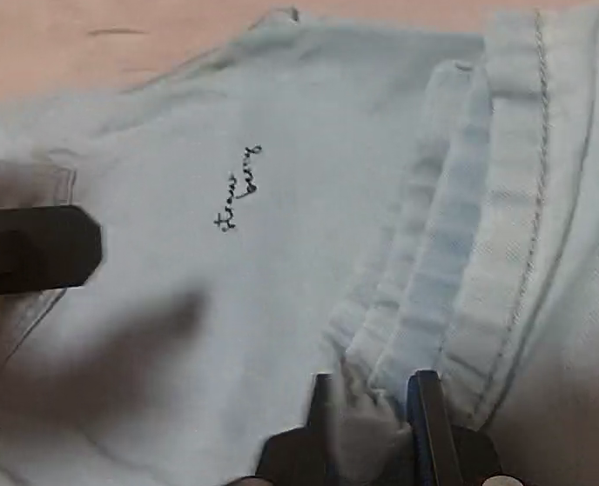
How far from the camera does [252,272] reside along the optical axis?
175 mm

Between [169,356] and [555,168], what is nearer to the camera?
[555,168]

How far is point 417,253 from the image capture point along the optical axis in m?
0.15

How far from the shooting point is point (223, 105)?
0.21 meters

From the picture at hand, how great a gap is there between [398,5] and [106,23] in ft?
0.69

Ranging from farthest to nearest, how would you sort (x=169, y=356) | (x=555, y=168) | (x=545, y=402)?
(x=169, y=356)
(x=555, y=168)
(x=545, y=402)

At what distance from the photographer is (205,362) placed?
0.541 feet

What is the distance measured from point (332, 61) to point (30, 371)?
162mm

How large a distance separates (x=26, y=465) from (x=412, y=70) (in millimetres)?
200

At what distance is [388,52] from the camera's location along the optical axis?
19.0cm

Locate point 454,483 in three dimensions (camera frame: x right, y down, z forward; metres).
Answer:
(0.026, 0.042, 0.083)

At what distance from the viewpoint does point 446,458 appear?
3.53 inches

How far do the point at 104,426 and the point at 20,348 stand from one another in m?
0.05

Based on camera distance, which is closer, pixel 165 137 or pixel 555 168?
pixel 555 168

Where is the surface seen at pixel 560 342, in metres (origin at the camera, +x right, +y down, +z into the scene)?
(0.060, 0.023, 0.113)

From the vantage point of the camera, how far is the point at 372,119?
0.18m

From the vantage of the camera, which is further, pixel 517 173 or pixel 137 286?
pixel 137 286

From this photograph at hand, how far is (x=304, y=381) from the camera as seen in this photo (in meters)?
0.15

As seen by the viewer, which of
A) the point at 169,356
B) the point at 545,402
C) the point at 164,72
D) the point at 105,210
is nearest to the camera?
the point at 545,402

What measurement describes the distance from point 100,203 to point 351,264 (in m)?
0.11

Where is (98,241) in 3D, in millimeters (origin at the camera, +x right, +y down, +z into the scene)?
(-76, -1, 193)

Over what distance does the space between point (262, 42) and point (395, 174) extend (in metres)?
0.10

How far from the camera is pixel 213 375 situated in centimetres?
16.1
